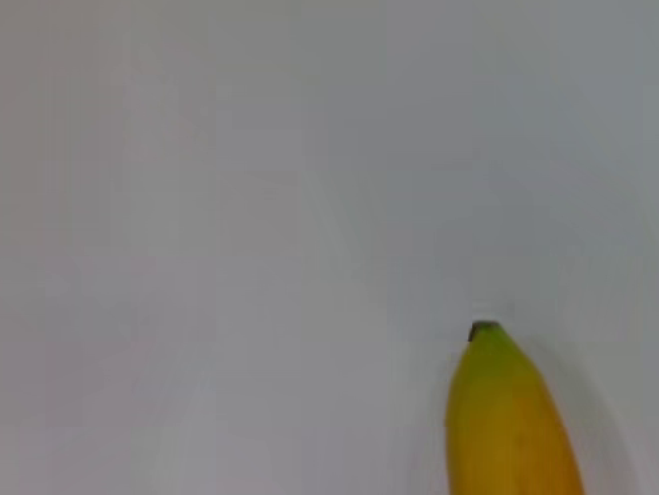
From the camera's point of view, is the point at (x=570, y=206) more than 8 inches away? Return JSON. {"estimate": true}
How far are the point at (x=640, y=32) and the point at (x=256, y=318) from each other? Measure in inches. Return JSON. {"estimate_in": 7.1}
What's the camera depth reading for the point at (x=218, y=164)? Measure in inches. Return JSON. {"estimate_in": 13.4}
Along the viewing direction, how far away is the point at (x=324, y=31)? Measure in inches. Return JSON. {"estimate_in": 14.0}
